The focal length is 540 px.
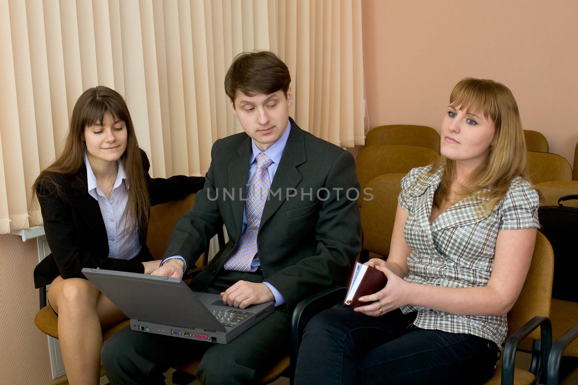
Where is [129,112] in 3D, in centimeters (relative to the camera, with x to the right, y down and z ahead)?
(-70, -35, 238)

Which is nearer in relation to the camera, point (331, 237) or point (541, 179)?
point (331, 237)

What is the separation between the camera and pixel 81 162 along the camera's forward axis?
6.85ft

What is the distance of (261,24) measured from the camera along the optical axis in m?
3.08

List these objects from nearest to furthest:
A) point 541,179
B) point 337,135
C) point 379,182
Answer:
point 379,182
point 541,179
point 337,135

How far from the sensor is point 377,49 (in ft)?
13.5

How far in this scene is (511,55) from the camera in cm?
357

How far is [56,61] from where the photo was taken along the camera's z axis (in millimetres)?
2209

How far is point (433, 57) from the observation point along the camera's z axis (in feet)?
12.8

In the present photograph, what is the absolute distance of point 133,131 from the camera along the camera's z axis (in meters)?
2.20

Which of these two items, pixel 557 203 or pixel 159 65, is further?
pixel 159 65

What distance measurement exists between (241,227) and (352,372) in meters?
0.73

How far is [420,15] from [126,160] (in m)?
2.62

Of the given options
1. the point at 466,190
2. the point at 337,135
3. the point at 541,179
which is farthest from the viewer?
the point at 337,135

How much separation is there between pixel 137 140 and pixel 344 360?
1537 millimetres

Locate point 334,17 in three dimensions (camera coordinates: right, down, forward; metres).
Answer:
(0.32, -1.22, 3.74)

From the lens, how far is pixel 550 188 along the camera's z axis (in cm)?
221

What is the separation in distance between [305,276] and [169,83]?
4.53 ft

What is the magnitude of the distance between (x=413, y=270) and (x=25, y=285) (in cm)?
165

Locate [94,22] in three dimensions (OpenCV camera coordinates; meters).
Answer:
(-0.84, -0.74, 2.33)

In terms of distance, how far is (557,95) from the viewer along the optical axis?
3.44 metres

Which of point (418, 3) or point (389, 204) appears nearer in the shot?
point (389, 204)

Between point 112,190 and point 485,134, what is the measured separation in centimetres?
143
